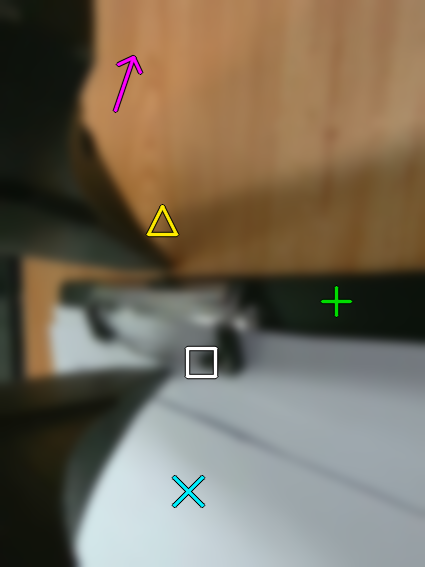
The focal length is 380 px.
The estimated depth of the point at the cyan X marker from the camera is 0.145 m.
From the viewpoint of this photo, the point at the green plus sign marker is 0.097 m away.
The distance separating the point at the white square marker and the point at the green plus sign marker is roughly 0.053 m.
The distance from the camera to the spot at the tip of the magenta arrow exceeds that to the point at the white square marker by 0.035 m.
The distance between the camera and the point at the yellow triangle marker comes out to 0.153 m.
